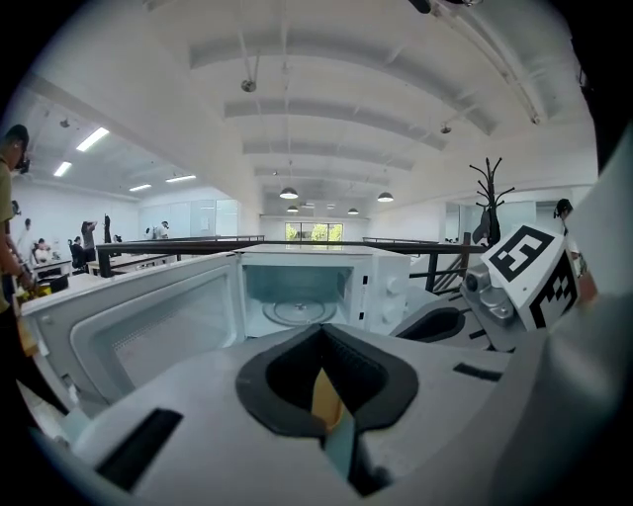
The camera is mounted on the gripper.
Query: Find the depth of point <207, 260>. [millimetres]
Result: 227
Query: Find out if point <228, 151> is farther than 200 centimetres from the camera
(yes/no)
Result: Yes.
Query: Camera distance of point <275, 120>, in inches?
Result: 105.4
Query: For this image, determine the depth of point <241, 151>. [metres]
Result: 3.555
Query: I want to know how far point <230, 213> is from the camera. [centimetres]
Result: 455.8
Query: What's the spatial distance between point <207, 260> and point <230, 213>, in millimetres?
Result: 5289
